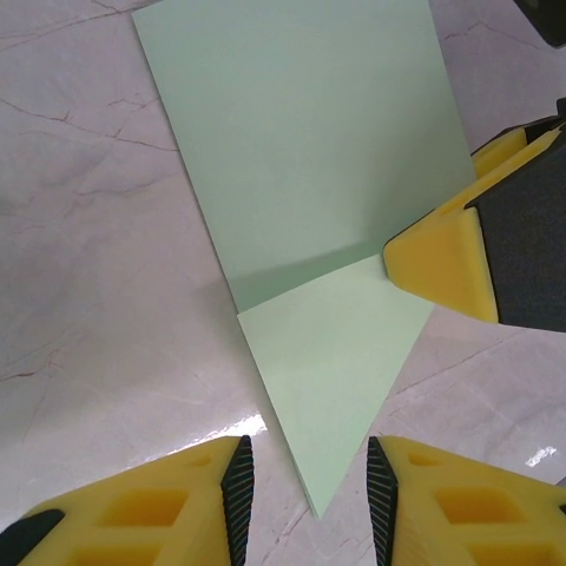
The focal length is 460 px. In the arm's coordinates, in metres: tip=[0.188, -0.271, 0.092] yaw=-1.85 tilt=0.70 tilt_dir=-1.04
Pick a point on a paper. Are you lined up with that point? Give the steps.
Paper: at (313, 177)
Spot straight below the gripper: (195, 394)
Error right in the image ~ 0.045 m
Error up in the image ~ 0.079 m
Image right, in the arm's axes = (cos(yaw), sin(yaw)) = (cos(-1.85), sin(-1.85)) = (-0.276, -0.961)
Image up, in the arm's axes = (-sin(yaw), cos(yaw)) = (0.961, -0.276)
Move = error right * image right + error up * image up = 0.045 * (-0.276, -0.961) + 0.079 * (0.961, -0.276) = (0.063, -0.065) m
Goal = tip + move = (0.188, -0.271) + (0.063, -0.065) = (0.251, -0.336) m
Distance to move = sqrt(0.063**2 + (-0.065)**2) = 0.091 m
Lined up (within 0.02 m)? 0.091 >= 0.02, so no
